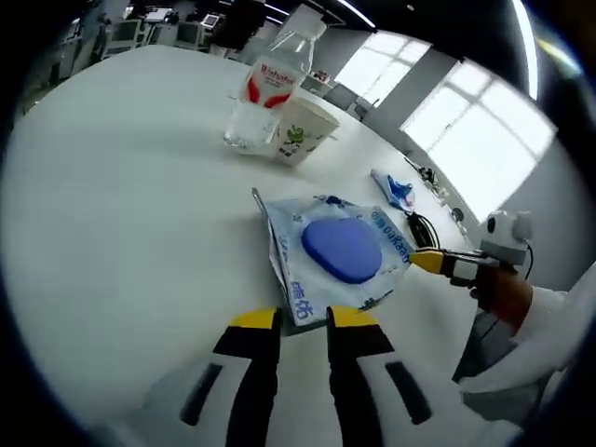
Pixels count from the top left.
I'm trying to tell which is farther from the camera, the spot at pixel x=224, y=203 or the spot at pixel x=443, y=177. The spot at pixel x=443, y=177
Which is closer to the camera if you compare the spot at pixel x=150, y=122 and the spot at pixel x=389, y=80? The spot at pixel x=150, y=122
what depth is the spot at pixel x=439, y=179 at 132.5 cm
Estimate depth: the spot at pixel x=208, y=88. 29.2 cm
